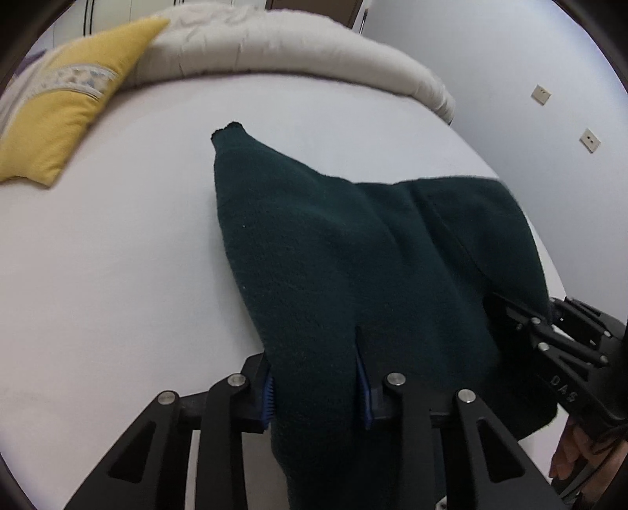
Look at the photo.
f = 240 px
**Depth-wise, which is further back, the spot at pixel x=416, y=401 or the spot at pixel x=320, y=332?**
The spot at pixel x=320, y=332

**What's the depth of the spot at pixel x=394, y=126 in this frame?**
14.9 inches

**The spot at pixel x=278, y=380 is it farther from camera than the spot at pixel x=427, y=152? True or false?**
False

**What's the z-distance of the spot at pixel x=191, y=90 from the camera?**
12.8 inches

